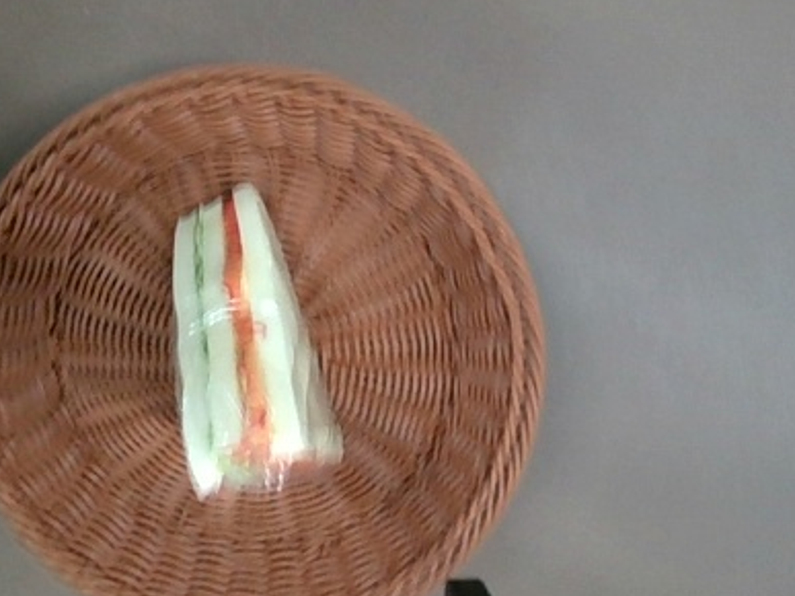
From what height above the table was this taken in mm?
433

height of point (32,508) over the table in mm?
45

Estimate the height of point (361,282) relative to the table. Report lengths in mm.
17

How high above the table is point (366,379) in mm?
17

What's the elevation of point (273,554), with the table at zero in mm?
17

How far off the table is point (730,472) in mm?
0

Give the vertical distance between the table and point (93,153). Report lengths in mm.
45

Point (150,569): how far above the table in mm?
35

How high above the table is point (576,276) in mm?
0

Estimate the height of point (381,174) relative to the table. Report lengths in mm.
28

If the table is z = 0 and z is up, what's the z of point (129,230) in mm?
15

